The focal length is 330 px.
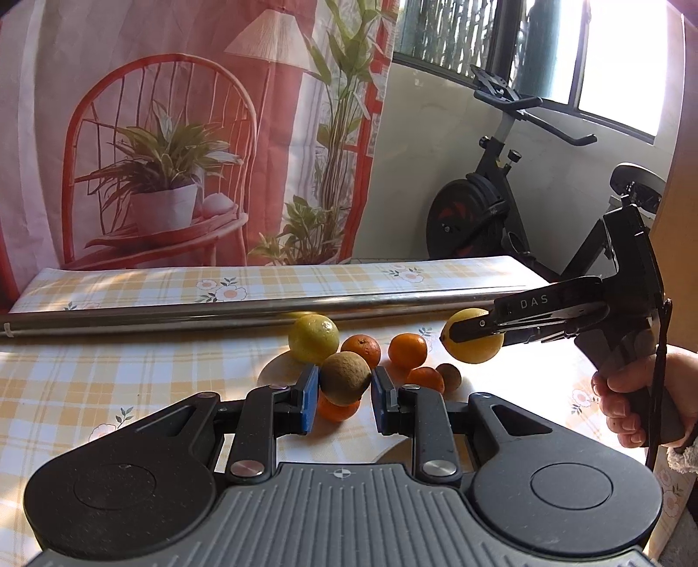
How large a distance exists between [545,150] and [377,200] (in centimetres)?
81.8

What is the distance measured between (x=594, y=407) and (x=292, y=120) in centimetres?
79.3

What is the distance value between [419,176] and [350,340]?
1.379 metres

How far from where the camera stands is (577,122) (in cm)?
92.4

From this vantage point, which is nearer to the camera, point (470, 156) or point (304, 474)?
point (304, 474)

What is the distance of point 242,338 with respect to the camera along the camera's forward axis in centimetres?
31.6

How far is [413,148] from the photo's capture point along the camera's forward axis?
55.02 inches

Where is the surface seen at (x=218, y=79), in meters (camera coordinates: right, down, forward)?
(-0.231, -0.400, 0.478)

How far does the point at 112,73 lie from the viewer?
31.6 centimetres

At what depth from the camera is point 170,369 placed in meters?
0.262

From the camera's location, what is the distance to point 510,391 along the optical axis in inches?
12.02

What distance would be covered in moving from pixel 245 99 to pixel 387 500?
2.266 feet

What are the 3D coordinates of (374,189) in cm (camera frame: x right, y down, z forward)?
(14.2, -48.0, 143.7)

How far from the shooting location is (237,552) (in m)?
0.037

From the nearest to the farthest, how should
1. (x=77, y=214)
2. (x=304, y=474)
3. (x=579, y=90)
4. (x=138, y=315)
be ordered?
(x=304, y=474) → (x=138, y=315) → (x=77, y=214) → (x=579, y=90)

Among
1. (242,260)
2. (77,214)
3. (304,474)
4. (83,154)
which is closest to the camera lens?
(304,474)

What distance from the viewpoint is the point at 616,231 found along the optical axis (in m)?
0.180

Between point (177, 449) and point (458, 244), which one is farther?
point (458, 244)

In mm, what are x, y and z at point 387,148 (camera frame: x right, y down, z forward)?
(199, -660, 1355)

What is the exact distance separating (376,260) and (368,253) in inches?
2.75

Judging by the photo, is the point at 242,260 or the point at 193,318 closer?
the point at 193,318

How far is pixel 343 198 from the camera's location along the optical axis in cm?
97.8

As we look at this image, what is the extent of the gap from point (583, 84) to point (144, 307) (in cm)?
177.0
